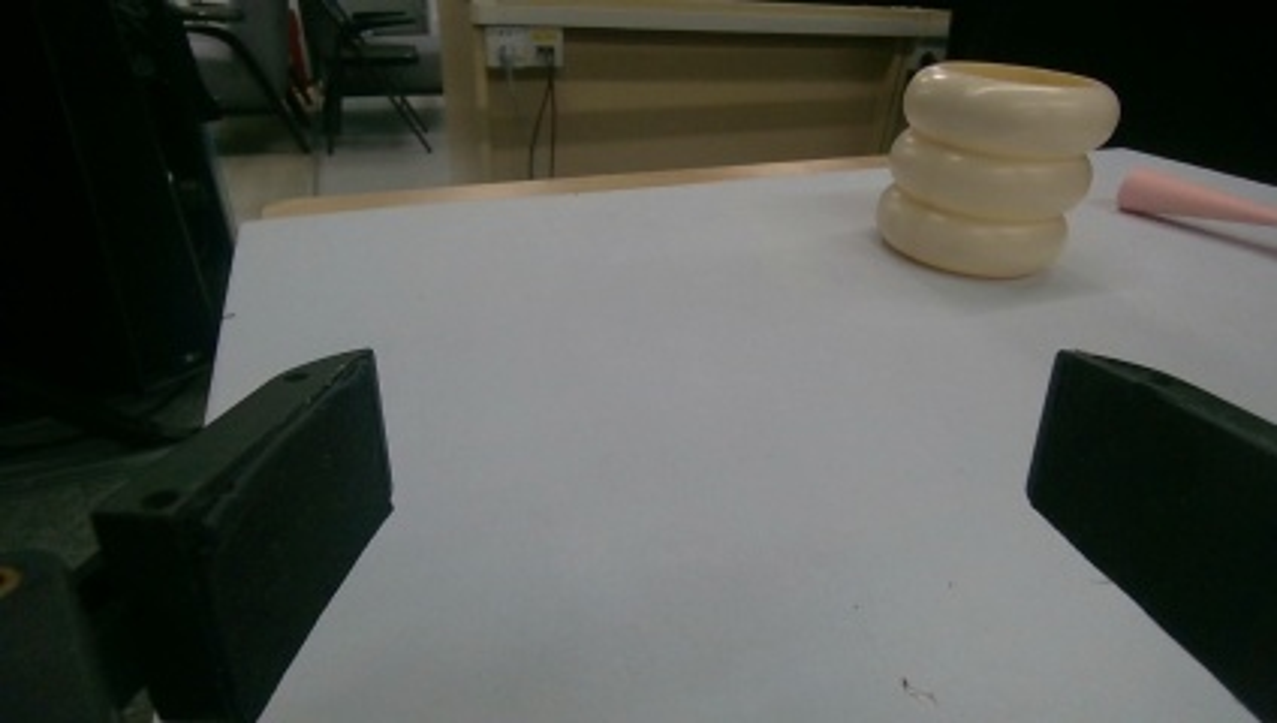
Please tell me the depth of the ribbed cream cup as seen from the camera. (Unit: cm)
32.9 centimeters
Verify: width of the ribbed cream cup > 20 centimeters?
no
